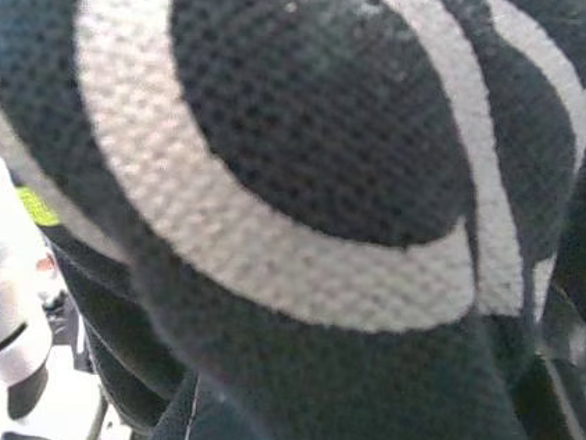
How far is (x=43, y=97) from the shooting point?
1.78 inches

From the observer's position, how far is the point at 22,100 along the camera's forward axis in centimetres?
4.5

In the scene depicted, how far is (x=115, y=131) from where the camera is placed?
45 millimetres

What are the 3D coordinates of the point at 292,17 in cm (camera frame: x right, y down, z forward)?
(0.0, -1.7, 4.6)

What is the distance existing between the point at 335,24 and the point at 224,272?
0.92 inches

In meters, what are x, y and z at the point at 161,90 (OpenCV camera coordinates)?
(-0.011, -0.011, 0.045)

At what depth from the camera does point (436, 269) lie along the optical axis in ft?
0.167

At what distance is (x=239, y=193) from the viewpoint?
1.86 inches

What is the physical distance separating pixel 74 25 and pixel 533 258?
0.156ft

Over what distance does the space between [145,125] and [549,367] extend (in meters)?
0.049

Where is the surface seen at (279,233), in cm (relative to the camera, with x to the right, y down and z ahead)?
(-0.1, 0.1, 4.9)

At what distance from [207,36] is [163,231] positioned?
0.017m

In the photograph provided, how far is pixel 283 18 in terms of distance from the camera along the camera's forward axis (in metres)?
0.046

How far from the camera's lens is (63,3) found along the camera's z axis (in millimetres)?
43

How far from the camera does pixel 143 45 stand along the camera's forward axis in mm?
44

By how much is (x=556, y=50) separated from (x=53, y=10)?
4.5cm

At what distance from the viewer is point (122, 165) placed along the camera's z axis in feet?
0.150
